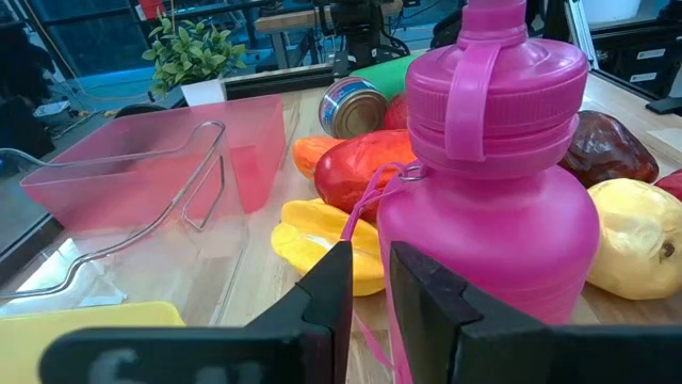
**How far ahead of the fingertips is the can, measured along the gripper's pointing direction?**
0.323 m

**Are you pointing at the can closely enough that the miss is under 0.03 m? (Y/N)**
Y

